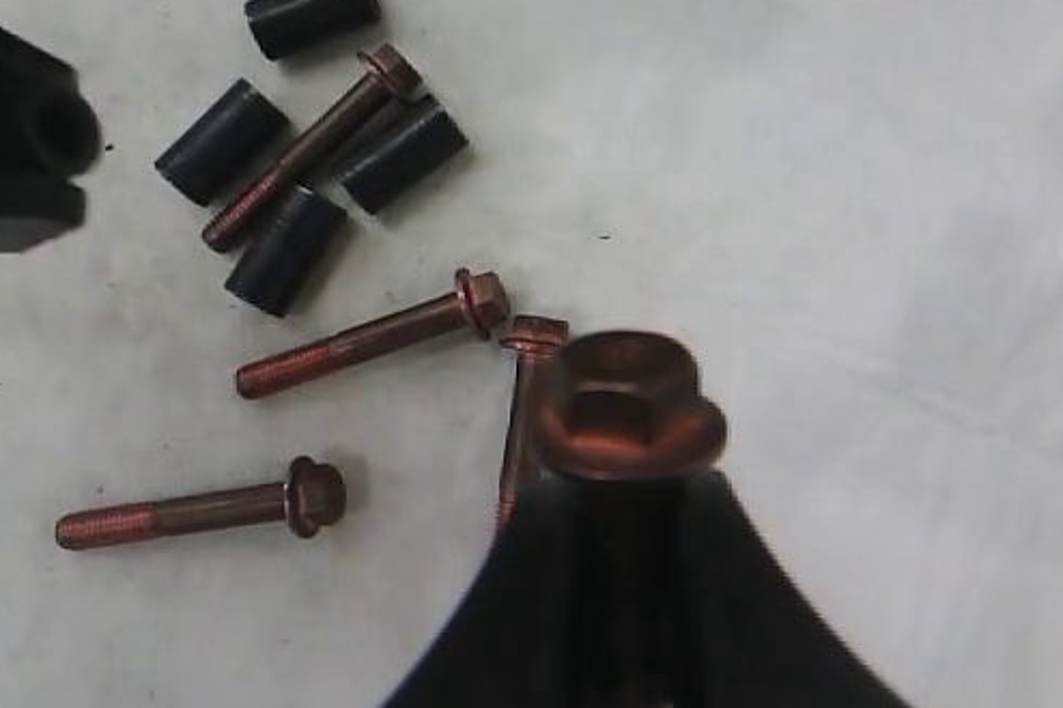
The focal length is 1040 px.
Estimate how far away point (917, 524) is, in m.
0.265
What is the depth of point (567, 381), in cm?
10.0
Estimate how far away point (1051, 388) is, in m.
0.270
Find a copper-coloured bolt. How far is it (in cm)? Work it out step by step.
Position in the image: (386, 82)
Edges: (202, 232), (402, 59)
Apparent span = √((402 − 202)² + (232 − 59)²) = 264 px
Actual span ≈ 7.1 cm
Distance = focal length × actual span / apparent span = 1040 × 7.1 / 264 = 28.0 cm
